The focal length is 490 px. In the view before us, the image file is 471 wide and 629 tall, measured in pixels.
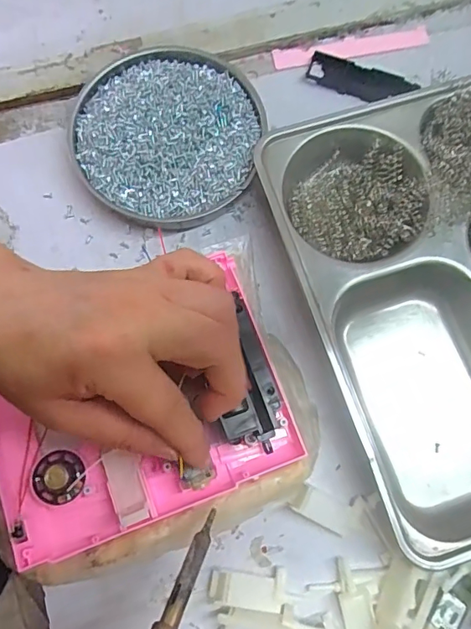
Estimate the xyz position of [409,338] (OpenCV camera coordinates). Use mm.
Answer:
(118, 16, 335)

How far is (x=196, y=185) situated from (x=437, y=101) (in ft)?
0.581

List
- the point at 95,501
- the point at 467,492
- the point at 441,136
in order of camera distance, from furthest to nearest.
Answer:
the point at 441,136
the point at 467,492
the point at 95,501

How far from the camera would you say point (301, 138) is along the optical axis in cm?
33.5

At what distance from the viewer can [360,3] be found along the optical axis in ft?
1.287

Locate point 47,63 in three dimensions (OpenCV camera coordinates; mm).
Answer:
(-142, -190, 373)

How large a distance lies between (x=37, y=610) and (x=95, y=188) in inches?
11.54

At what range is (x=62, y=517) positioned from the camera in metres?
0.269

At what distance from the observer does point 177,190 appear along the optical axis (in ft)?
1.118

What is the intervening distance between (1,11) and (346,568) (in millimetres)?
473

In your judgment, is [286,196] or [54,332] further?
[286,196]

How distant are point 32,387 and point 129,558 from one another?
11.2 centimetres

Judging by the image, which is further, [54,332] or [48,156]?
[48,156]

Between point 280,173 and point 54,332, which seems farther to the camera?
point 280,173

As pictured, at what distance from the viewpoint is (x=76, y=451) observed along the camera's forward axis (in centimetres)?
27.7

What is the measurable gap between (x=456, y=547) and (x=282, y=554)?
0.099 metres

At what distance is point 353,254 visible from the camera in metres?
0.323

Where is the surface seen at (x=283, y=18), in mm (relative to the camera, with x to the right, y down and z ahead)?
(38, -233, 390)

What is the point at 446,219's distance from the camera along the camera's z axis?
0.315m

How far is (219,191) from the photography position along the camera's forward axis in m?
0.337

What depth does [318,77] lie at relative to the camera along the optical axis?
38.6 centimetres

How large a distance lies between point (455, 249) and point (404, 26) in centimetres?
20.6

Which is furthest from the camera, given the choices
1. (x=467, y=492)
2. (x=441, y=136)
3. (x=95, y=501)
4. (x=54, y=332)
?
(x=441, y=136)
